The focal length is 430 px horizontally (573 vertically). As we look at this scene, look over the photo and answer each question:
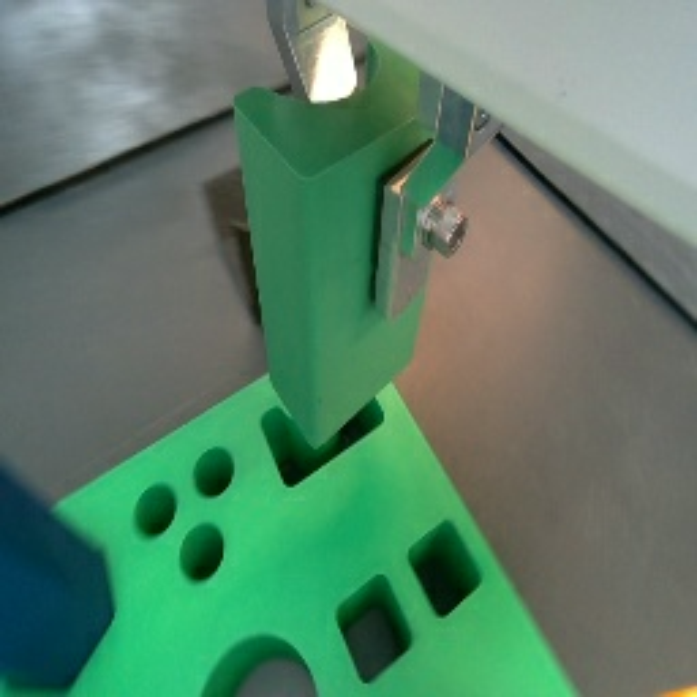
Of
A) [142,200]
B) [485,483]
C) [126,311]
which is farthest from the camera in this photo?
[142,200]

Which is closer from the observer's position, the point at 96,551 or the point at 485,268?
the point at 96,551

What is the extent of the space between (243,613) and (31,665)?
80 mm

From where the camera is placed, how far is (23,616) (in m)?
0.15

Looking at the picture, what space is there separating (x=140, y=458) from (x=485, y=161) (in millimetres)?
366

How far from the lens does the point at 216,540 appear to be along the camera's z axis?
22.5cm

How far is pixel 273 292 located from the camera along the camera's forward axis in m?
0.15

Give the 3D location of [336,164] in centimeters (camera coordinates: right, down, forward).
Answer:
(-0.1, -3.6, 10.8)

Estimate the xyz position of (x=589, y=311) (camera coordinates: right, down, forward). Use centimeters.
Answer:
(19.5, -2.3, 33.0)

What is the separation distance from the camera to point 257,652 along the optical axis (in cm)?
20.7

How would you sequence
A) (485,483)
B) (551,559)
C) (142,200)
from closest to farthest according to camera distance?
(551,559) → (485,483) → (142,200)

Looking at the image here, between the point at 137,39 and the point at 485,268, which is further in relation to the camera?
the point at 137,39

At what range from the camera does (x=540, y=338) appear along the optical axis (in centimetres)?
32.0

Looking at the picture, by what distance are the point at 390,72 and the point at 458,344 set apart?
0.21 metres

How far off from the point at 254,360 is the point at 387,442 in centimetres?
13.1

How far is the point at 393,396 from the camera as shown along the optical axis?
24.3cm

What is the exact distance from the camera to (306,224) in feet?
0.37

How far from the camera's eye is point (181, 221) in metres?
0.40

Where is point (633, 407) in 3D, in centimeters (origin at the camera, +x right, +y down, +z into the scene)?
(20.2, 2.9, 29.1)

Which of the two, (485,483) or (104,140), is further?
(104,140)

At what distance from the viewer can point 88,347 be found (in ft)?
1.09

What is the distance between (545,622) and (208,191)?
1.106ft

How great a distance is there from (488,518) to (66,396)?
301 millimetres
